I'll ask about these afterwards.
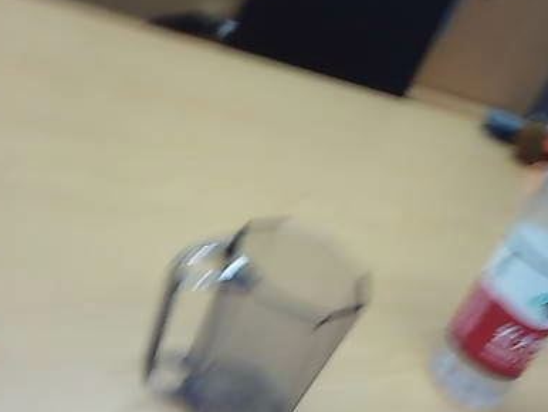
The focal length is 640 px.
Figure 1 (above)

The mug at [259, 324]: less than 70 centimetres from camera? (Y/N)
Y
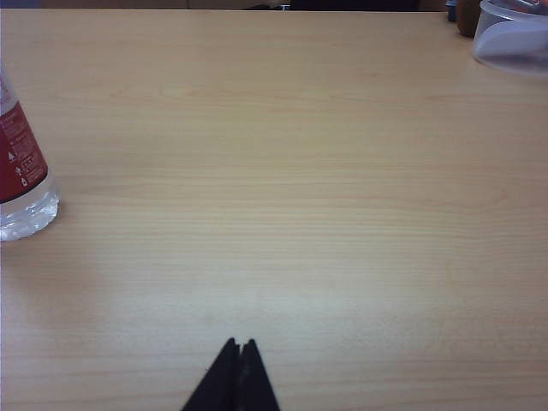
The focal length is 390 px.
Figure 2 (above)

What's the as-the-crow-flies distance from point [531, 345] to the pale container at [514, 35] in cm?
47.7
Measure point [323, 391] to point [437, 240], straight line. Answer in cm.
14.5
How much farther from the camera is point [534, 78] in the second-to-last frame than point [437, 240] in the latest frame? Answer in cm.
178.1
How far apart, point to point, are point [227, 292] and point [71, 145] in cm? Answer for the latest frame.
24.9
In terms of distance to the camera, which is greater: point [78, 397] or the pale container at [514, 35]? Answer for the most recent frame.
pale container at [514, 35]
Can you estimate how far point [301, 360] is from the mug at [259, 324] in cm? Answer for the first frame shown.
3.3
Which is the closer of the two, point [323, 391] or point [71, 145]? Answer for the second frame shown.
point [323, 391]
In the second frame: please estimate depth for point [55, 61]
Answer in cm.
56.8
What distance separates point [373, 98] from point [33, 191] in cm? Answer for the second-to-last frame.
71.5
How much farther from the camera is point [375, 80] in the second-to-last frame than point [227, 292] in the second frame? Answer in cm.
123.1
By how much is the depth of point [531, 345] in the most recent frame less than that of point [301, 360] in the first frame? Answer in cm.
12.0
